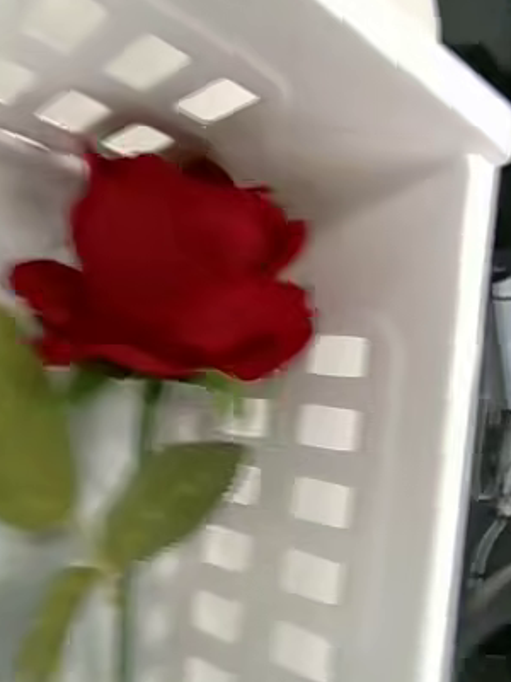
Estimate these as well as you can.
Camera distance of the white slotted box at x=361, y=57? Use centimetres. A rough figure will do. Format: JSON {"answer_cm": 17}
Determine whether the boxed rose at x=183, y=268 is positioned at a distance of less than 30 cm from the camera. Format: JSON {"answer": true}
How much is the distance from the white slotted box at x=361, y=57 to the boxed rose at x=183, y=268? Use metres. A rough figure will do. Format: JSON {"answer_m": 0.07}
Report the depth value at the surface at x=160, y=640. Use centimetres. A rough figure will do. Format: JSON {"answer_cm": 25}
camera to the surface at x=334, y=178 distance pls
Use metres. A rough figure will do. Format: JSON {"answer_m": 0.22}
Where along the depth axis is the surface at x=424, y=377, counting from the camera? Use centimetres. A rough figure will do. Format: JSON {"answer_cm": 22}
